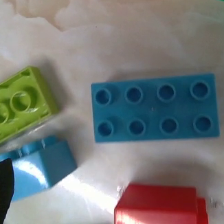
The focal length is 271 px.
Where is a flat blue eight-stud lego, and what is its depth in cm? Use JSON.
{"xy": [154, 106], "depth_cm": 13.6}
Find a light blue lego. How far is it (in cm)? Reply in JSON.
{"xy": [36, 167], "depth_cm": 13.2}
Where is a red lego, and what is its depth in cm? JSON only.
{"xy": [159, 211], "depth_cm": 12.1}
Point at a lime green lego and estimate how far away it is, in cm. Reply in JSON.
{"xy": [3, 109], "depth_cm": 16.2}
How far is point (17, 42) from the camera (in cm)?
17.2
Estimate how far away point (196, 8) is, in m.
0.153
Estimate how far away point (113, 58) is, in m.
0.160
